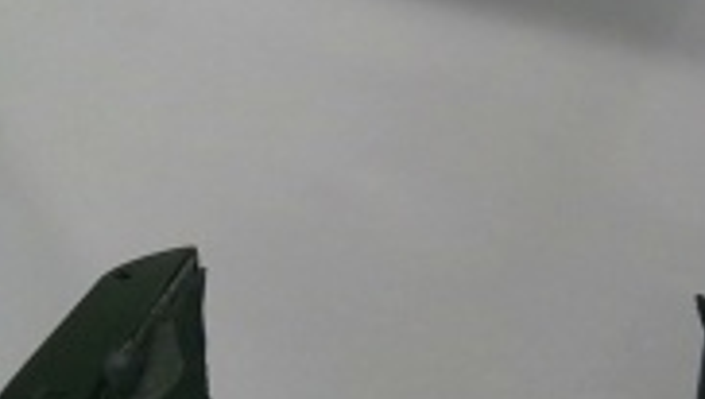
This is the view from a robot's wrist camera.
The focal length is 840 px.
the spot at 486,17 minus the spot at 625,350 depth: 2.1 inches
which farther the spot at 261,52 or the spot at 311,276: The spot at 261,52
farther object (the spot at 276,44 | the spot at 683,87): The spot at 276,44
distance from camera to the spot at 412,335: 7.4 inches
spatial distance the spot at 486,17 to the spot at 276,44: 2.3 inches
